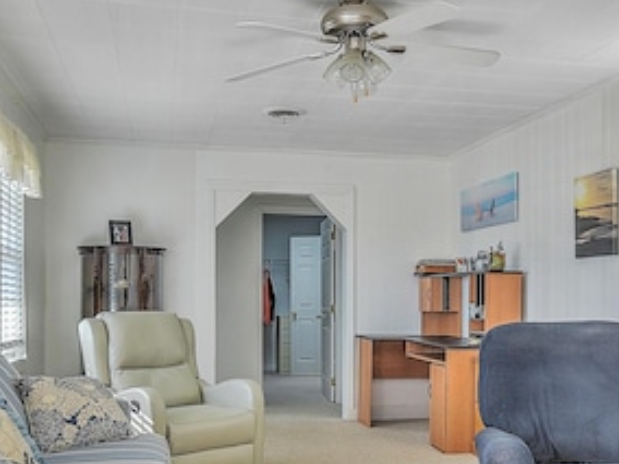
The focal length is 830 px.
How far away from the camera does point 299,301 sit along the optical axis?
11.4 meters

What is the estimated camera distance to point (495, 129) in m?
6.33

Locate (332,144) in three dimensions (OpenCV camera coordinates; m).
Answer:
(0.20, -0.72, 7.00)

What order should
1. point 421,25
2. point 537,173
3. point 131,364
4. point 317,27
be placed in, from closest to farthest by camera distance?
point 421,25, point 317,27, point 131,364, point 537,173

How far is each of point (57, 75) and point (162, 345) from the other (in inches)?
67.0

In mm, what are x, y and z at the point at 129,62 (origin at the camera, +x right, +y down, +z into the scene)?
(-981, -921, 4666)

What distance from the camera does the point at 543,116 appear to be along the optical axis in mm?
5740

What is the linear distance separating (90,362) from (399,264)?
3471 millimetres

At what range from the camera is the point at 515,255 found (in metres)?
6.14

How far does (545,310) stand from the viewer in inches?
223

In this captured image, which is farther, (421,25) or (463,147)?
(463,147)

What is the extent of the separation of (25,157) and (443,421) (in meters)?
3.27

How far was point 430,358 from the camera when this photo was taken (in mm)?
6124

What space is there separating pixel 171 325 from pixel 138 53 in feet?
5.40

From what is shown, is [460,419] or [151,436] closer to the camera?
[151,436]

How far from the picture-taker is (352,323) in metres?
7.40

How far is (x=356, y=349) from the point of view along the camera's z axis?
728 cm

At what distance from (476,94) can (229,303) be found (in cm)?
439

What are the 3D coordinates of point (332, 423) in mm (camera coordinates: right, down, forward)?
(201, 1667, 7044)

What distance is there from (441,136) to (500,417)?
11.6ft

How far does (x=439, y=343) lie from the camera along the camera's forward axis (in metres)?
6.21

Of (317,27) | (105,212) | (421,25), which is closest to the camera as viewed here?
(421,25)
